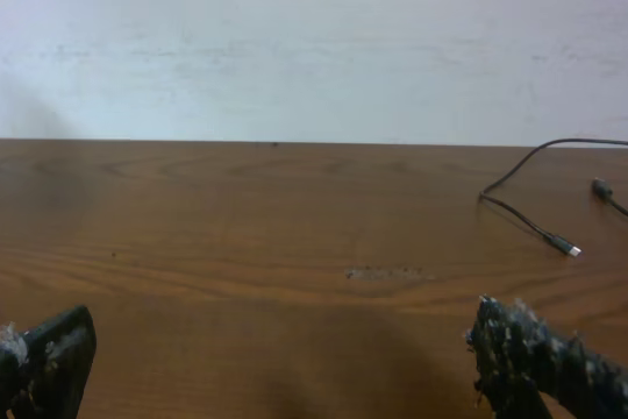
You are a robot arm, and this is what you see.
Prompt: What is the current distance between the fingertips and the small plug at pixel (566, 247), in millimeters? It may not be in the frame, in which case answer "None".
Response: ~395 millimetres.

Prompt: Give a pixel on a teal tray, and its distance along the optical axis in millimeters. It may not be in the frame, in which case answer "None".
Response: None

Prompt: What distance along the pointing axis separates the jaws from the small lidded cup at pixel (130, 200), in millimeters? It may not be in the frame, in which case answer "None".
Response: None

